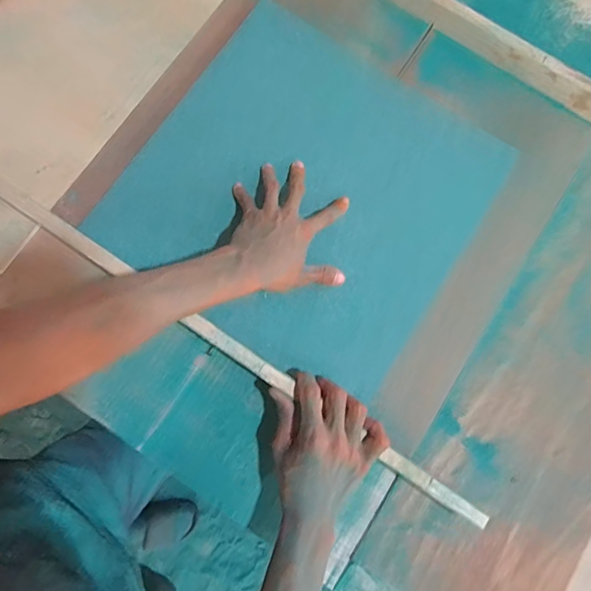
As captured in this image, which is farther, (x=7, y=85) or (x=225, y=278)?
(x=7, y=85)

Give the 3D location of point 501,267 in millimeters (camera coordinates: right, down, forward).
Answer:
(257, -37, 588)

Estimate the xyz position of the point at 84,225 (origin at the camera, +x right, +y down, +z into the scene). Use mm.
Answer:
(-260, -87, 557)

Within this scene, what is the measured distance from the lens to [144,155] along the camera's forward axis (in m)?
0.568

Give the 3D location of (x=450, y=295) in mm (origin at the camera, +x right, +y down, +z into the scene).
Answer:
(189, -2, 575)

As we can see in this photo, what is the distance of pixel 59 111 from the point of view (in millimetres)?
580

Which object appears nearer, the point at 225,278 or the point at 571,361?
the point at 225,278

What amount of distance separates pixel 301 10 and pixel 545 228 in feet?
1.460

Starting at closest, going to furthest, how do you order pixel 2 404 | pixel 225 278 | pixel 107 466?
pixel 2 404 < pixel 225 278 < pixel 107 466

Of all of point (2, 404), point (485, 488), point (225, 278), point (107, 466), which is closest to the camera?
point (2, 404)

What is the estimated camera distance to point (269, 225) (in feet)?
1.626

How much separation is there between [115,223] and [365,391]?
36.1 centimetres

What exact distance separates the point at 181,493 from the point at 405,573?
2.855 ft

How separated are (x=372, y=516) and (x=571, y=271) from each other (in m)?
0.390

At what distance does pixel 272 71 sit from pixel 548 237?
0.413 metres

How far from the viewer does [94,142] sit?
578 mm

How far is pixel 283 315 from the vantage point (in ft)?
1.817

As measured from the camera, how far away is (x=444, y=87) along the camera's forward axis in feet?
2.022

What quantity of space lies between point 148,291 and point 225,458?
26.3cm

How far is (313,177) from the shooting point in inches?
22.76

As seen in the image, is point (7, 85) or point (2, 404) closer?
point (2, 404)

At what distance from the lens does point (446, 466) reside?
564mm

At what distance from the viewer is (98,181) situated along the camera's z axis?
0.577m
